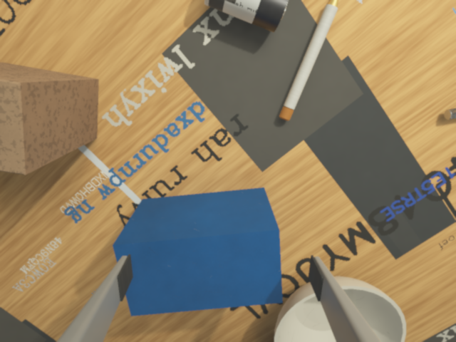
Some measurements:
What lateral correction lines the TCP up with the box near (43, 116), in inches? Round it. 4in to the left.
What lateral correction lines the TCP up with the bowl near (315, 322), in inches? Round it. 4in to the right.
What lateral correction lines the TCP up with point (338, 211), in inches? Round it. 4in to the right.
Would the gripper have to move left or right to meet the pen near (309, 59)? Right.
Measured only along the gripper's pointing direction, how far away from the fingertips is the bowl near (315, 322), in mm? About 77mm.
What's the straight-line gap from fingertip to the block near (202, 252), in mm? About 17mm.
